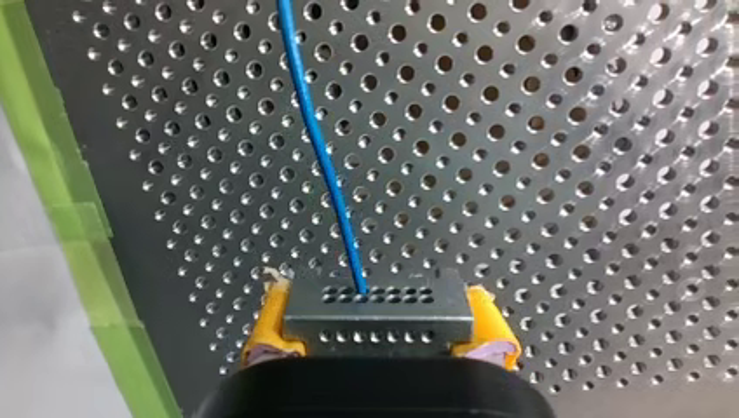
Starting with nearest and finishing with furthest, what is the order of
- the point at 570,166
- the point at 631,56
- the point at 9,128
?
1. the point at 631,56
2. the point at 570,166
3. the point at 9,128

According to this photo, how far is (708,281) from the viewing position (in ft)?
0.95

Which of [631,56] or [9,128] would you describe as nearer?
[631,56]

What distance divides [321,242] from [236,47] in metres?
0.12

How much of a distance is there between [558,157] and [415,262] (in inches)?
3.94

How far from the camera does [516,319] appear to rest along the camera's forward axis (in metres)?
0.32

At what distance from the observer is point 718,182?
269 millimetres

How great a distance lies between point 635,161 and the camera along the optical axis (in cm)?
27.2

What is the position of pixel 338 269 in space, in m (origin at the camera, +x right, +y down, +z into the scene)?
(-0.020, 0.028, 0.325)

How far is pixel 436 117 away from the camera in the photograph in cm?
28.0

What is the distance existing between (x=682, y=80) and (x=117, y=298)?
0.36 metres

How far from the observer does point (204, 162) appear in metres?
0.31

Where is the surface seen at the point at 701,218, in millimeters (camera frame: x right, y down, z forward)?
(174, -3, 278)

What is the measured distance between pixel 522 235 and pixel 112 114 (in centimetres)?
24.9

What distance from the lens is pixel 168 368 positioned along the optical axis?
38.2 centimetres

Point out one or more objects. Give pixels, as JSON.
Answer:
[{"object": "blue cable", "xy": [318, 138]}, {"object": "grey connector", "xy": [375, 312]}]

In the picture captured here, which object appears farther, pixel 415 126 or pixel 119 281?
pixel 119 281

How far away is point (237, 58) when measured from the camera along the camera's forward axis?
285 mm
